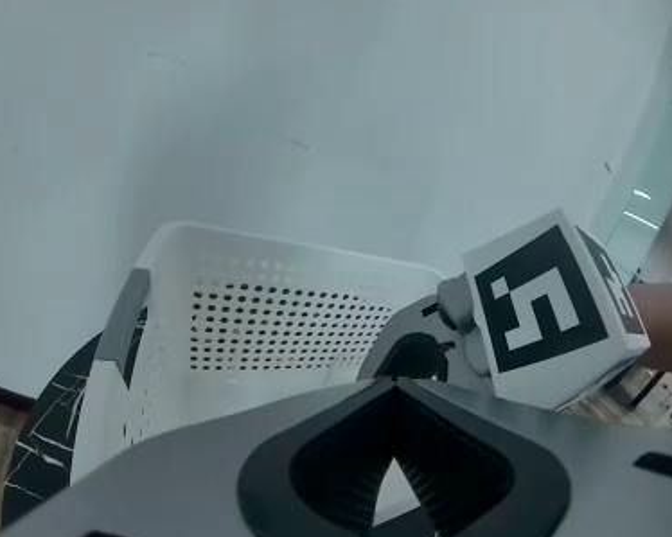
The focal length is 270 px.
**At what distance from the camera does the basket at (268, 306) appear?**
13.0 inches

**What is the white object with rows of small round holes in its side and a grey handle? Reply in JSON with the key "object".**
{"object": "basket"}

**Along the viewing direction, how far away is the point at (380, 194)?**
22.0 inches

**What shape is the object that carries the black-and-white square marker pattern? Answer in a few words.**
A cube

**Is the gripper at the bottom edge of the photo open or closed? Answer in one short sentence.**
The gripper looks closed, with its finger tips meeting.

